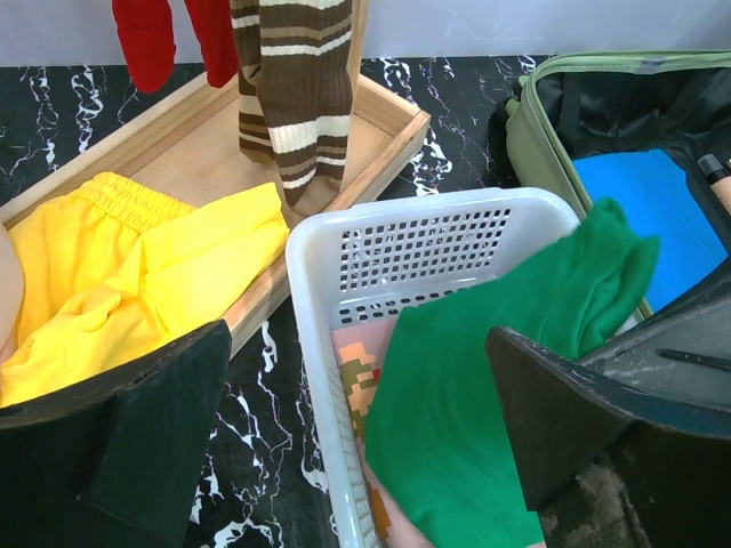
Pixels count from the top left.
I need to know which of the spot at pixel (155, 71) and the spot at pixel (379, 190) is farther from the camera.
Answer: spot at pixel (379, 190)
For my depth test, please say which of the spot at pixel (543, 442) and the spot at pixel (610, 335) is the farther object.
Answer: spot at pixel (610, 335)
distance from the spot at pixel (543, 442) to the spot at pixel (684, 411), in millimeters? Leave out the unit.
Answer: 33
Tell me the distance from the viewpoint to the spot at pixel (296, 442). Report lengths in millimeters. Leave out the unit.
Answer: 382
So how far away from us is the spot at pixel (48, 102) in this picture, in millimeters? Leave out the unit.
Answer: 520
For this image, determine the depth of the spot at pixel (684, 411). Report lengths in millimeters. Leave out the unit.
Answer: 81
